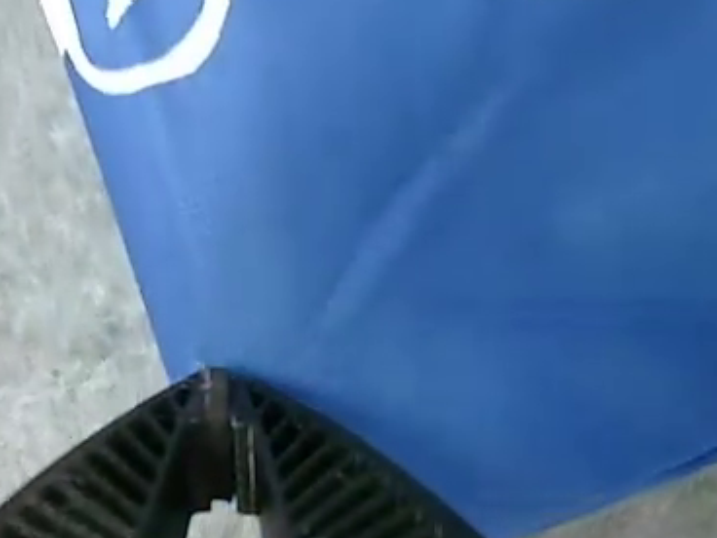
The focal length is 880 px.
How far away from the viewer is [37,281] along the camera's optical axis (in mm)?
154

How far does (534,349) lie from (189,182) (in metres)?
0.059

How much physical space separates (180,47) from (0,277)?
0.056 meters

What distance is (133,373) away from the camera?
0.527 feet

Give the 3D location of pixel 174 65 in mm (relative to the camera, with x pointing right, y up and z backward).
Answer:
(-27, 30, -130)

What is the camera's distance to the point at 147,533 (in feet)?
0.314

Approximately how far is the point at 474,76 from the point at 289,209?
0.034m

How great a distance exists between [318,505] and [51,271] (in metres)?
0.077

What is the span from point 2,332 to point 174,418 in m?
0.055

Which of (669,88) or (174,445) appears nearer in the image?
(174,445)

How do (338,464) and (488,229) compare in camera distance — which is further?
(488,229)

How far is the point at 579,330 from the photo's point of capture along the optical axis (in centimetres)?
14.1

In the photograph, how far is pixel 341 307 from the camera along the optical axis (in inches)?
5.46

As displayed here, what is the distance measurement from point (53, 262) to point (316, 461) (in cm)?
7.0

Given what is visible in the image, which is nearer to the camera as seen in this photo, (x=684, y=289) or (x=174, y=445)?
(x=174, y=445)

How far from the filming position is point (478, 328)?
0.459 feet

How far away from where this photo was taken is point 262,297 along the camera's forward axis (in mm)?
137

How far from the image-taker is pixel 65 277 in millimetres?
155

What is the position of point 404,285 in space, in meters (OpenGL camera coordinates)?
(0.007, -0.003, -0.138)

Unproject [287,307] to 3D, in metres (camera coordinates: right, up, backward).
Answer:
(-0.011, -0.006, -0.138)

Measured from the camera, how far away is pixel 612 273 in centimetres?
14.0
